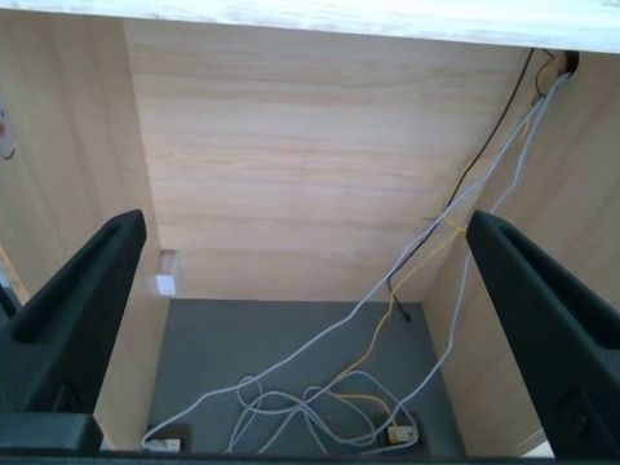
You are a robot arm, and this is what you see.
How far away does the spot at (x=9, y=171) sit from the point where this was shot? [inches] Reply in plain English.
Answer:
Somewhere near 14.6 inches.
How far away does the spot at (x=49, y=301) sit from the point where this was shot? [inches] Reply in plain English.
Answer:
Somewhere near 3.5 inches.
How far away does the spot at (x=351, y=437) sit from the point where this was shot? [inches] Reply in plain English.
Answer:
Somewhere near 39.4 inches.
How far away does the spot at (x=180, y=248) sit from the point where this was shot? [inches] Reply in plain English.
Answer:
Somewhere near 40.5 inches.
